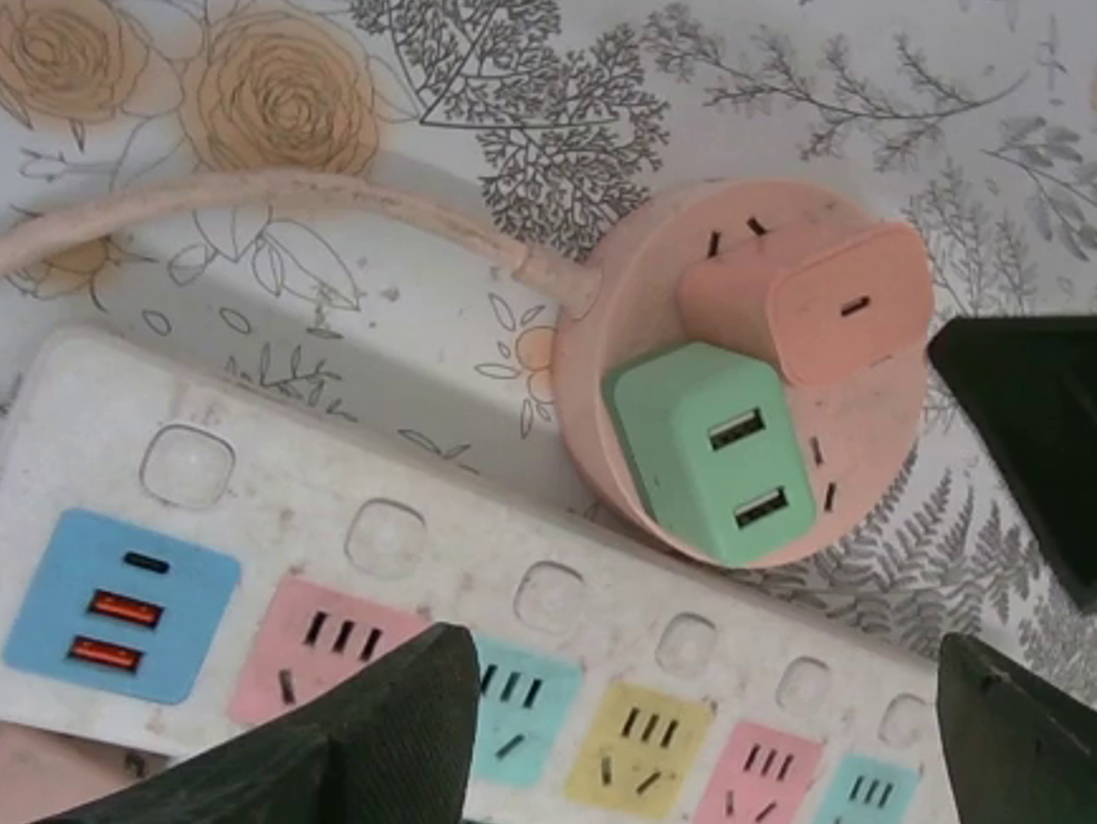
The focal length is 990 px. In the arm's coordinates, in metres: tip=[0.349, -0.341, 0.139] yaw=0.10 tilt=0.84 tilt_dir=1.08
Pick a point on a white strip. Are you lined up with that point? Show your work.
White strip: at (403, 549)
Going straight down, the gripper lands at: (493, 535)
Error right in the picture ≈ -0.020 m
Error up in the picture ≈ -0.002 m
Picture right, in the arm's axes = (cos(yaw), sin(yaw)) = (cos(0.10), sin(0.10)) = (0.995, 0.100)
Picture up, in the arm's axes = (-sin(yaw), cos(yaw)) = (-0.100, 0.995)
Move = error right · picture right + error up · picture up = -0.020 · (0.995, 0.100) + (-0.002) · (-0.100, 0.995) = (-0.020, -0.004) m
Target = tip + move = (0.349, -0.341) + (-0.020, -0.004) = (0.329, -0.345) m
Length of the move = √((-0.020)² + (-0.004)²) = 0.02040 m
Lined up (within 0.02 m)? 0.02040 ≥ 0.02, so no
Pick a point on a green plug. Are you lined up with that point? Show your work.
Green plug: at (716, 448)
Going straight down, the gripper lands at: (493, 535)
Error right in the picture ≈ 0.032 m
Error up in the picture ≈ 0.022 m
Picture right, in the arm's axes = (cos(yaw), sin(yaw)) = (cos(0.10), sin(0.10)) = (0.995, 0.100)
Picture up, in the arm's axes = (-sin(yaw), cos(yaw)) = (-0.100, 0.995)
Move = error right · picture right + error up · picture up = 0.032 · (0.995, 0.100) + 0.022 · (-0.100, 0.995) = (0.030, 0.025) m
Target = tip + move = (0.349, -0.341) + (0.030, 0.025) = (0.379, -0.316) m
Length of the move = √(0.030² + 0.025²) = 0.039 m
Lined up (within 0.02 m)? 0.039 ≥ 0.02, so no
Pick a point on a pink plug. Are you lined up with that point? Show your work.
Pink plug: at (815, 299)
Going straight down, the gripper lands at: (493, 535)
Error right in the picture ≈ 0.055 m
Error up in the picture ≈ 0.052 m
Picture right, in the arm's axes = (cos(yaw), sin(yaw)) = (cos(0.10), sin(0.10)) = (0.995, 0.100)
Picture up, in the arm's axes = (-sin(yaw), cos(yaw)) = (-0.100, 0.995)
Move = error right · picture right + error up · picture up = 0.055 · (0.995, 0.100) + 0.052 · (-0.100, 0.995) = (0.050, 0.057) m
Target = tip + move = (0.349, -0.341) + (0.050, 0.057) = (0.399, -0.284) m
Length of the move = √(0.050² + 0.057²) = 0.076 m
Lined up (within 0.02 m)? 0.076 ≥ 0.02, so no
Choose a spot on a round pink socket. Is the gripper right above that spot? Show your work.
Round pink socket: at (615, 319)
Going straight down, the gripper lands at: (493, 535)
Error right in the picture ≈ 0.031 m
Error up in the picture ≈ 0.048 m
Picture right, in the arm's axes = (cos(yaw), sin(yaw)) = (cos(0.10), sin(0.10)) = (0.995, 0.100)
Picture up, in the arm's axes = (-sin(yaw), cos(yaw)) = (-0.100, 0.995)
Move = error right · picture right + error up · picture up = 0.031 · (0.995, 0.100) + 0.048 · (-0.100, 0.995) = (0.026, 0.051) m
Target = tip + move = (0.349, -0.341) + (0.026, 0.051) = (0.375, -0.290) m
Length of the move = √(0.026² + 0.051²) = 0.057 m
Lined up (within 0.02 m)? 0.057 ≥ 0.02, so no
